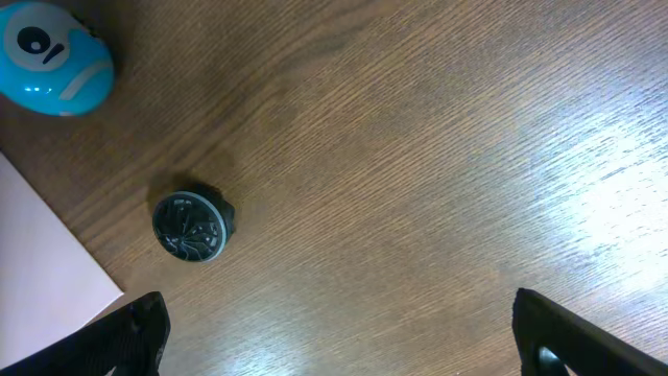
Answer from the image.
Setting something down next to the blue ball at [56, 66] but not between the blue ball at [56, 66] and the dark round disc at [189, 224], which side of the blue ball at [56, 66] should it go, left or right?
left
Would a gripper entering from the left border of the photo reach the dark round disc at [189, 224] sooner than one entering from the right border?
yes
